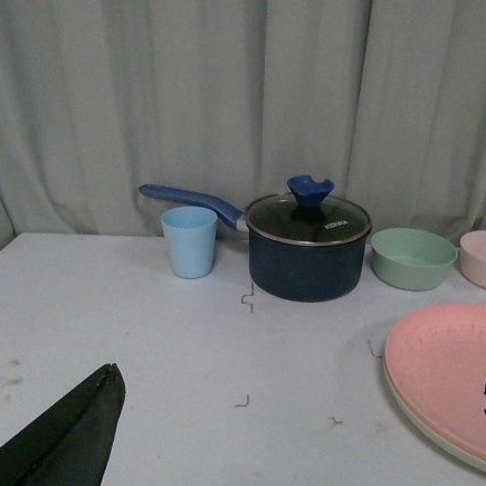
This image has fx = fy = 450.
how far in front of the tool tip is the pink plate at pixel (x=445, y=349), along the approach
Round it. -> 0.31 m
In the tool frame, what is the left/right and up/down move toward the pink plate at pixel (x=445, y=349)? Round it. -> 0.20 m to the right / 0.25 m down
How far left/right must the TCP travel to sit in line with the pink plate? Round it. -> 0.20 m to the right
